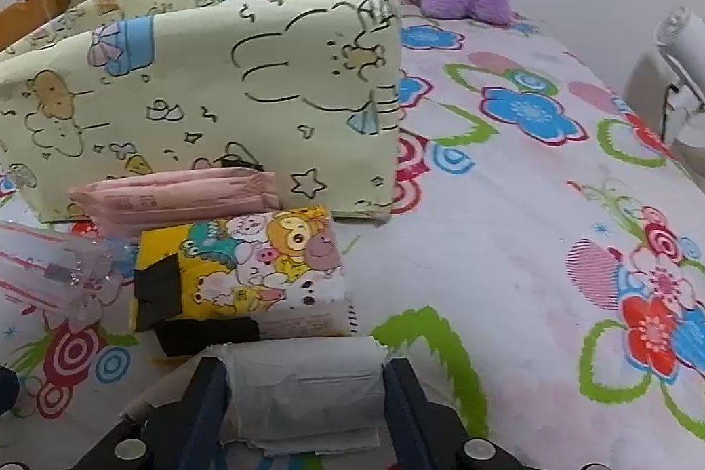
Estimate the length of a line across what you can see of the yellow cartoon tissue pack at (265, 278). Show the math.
Actual size ≈ 7.1 cm
Edges: (134, 295), (342, 269)
Size in the image = √((342 − 134)² + (295 − 269)²) = 210 px
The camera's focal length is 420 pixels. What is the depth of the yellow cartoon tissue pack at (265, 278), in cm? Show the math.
Depth = focal length × actual size ÷ size in the image = 420 × 7.1 ÷ 210 = 14.2 cm
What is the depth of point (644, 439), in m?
0.101
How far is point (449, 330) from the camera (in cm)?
14.3
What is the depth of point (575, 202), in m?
0.184
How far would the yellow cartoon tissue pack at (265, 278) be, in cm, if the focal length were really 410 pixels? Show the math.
Depth = focal length × actual size ÷ size in the image = 410 × 7.1 ÷ 210 = 13.9 cm
